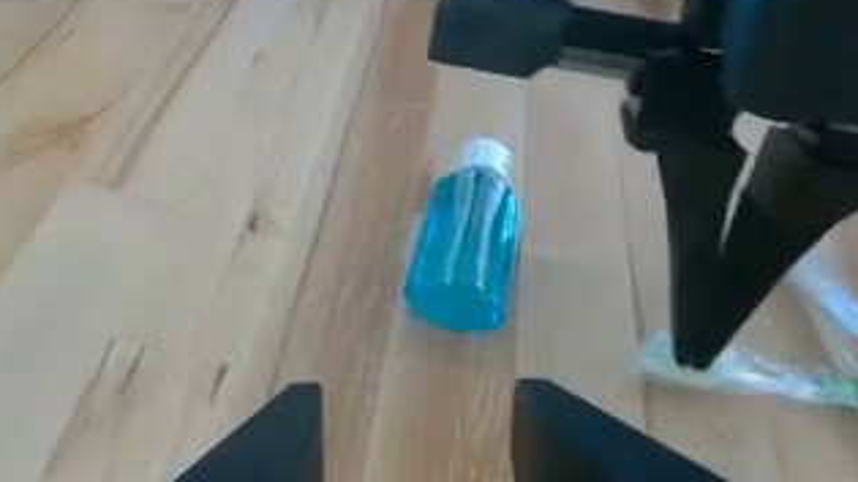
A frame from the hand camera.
* **distance camera to the small teal-blue bottle:** 0.310 m
* **the small teal-blue bottle - width:** 0.038 m
